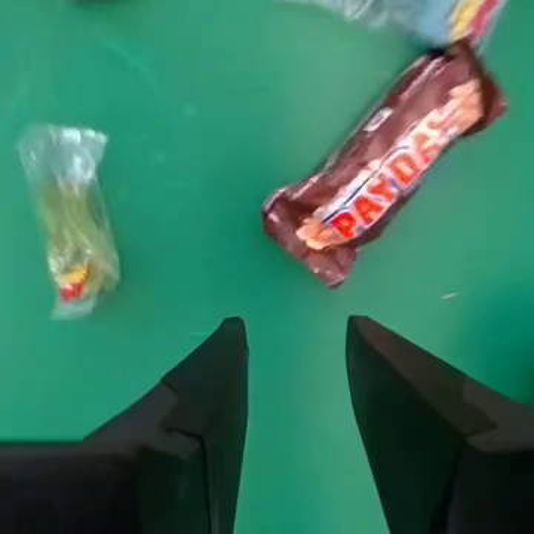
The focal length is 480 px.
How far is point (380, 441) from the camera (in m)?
0.085
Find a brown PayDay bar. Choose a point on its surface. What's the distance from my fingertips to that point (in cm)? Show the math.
Where the fingertips would meet: at (292, 348), depth ≈ 10.9 cm
Brown PayDay bar: at (327, 214), depth ≈ 17.1 cm
Forward = object depth - fingertip depth = 17.1 - 10.9 = 6.2 cm
Right of the fingertips ≈ 1.8 cm
Down from the fingertips ≈ -3.7 cm
Distance = √(forward² + right² + down²) = √(6.2² + 1.8² + (-3.7)²) = 7.4 cm
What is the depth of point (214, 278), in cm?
19.7
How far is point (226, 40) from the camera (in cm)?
18.3
